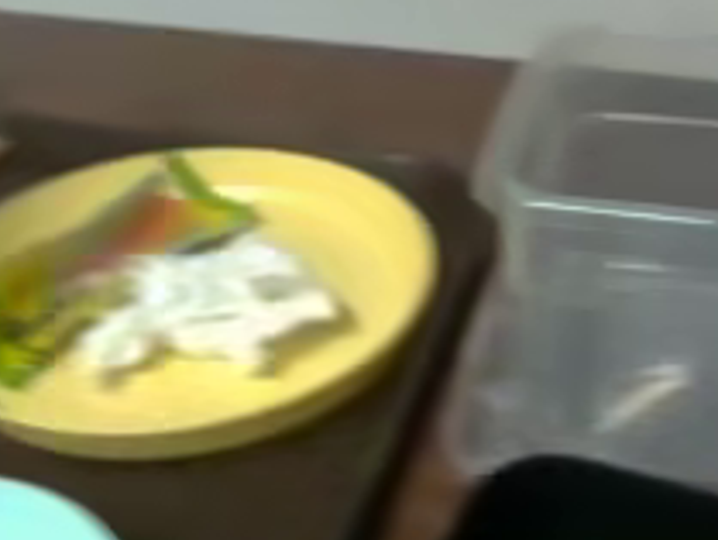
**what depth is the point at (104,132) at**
54.6 centimeters.

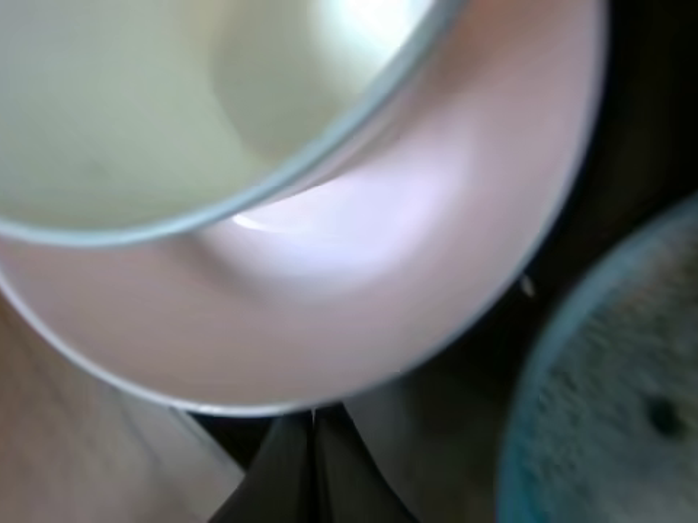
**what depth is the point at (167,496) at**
14.7 centimeters.

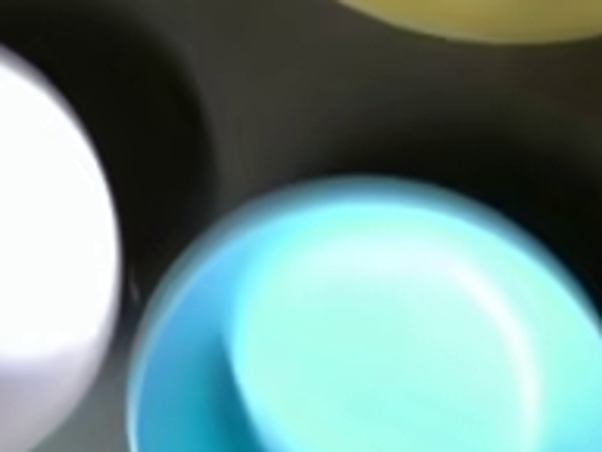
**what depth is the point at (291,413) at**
30.0 centimeters.

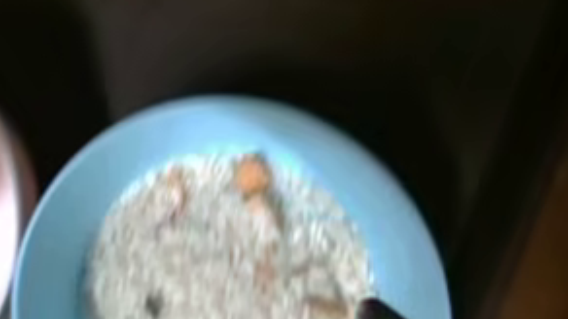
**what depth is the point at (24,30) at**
21.9 centimeters.

